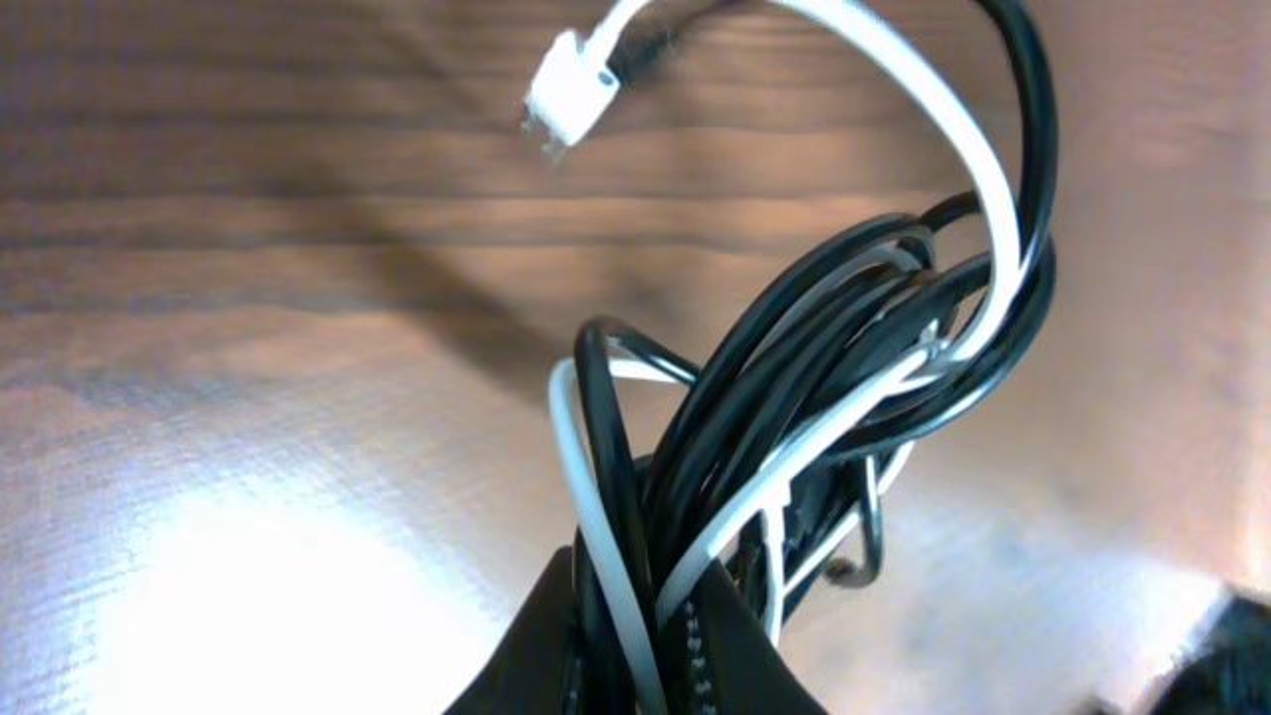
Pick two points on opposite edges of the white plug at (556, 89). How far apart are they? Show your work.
True span ~ 2.3 cm
Edge pixels: (536, 70), (593, 126)
Apparent span = sqrt((593 - 536)**2 + (126 - 70)**2) = 80 px
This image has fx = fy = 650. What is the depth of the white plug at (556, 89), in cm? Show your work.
Depth = focal length * true span / apparent span = 650 * 2.3 / 80 = 18.7 cm
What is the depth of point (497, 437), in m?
0.189
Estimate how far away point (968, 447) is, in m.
0.342
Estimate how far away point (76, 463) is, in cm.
13.5
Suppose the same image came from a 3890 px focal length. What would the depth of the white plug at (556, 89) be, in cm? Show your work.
Depth = focal length * true span / apparent span = 3890 * 2.3 / 80 = 111.8 cm
